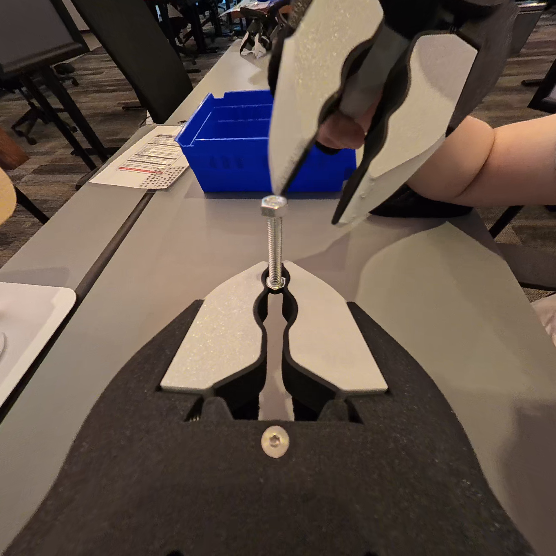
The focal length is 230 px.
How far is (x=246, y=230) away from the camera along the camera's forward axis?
1.272 ft

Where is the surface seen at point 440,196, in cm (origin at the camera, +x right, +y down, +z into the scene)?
(22.9, -11.4, 32.8)

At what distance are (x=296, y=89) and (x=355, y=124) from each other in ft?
0.286

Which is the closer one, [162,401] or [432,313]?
[162,401]

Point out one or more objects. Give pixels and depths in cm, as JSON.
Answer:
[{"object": "grey table", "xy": [195, 240], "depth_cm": 38.2}, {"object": "nut", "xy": [275, 283], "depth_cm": 11.0}]

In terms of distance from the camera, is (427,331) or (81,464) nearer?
(81,464)

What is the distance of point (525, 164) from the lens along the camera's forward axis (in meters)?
0.259

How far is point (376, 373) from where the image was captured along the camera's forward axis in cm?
6.8

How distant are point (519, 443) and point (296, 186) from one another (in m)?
0.423

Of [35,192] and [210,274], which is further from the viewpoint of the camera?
[35,192]

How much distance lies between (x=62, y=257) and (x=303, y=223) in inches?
15.65

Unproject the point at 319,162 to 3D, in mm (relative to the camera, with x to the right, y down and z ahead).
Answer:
(67, -189, 380)

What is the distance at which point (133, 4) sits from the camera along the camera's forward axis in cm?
92.5

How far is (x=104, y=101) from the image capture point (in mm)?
3011

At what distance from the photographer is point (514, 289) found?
0.292 meters

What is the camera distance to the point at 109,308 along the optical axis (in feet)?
1.036

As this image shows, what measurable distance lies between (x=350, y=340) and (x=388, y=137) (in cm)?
7.8

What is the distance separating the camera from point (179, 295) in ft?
1.055
